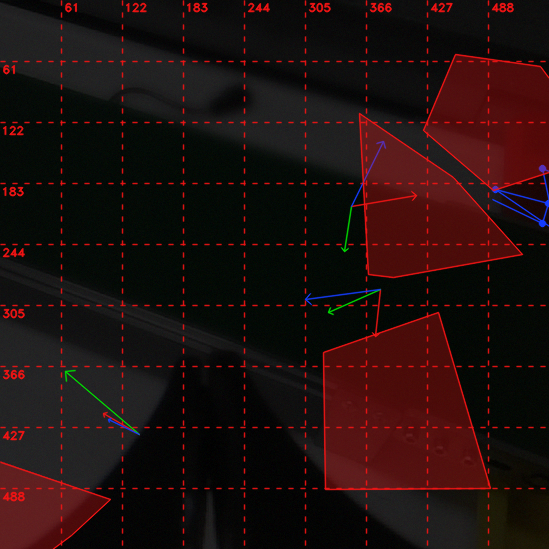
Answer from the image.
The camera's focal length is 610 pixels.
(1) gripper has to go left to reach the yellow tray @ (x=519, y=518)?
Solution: No
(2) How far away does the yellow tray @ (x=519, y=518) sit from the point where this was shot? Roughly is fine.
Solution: Around 0.34 m
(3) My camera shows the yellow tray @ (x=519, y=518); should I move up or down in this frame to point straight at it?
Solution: Down
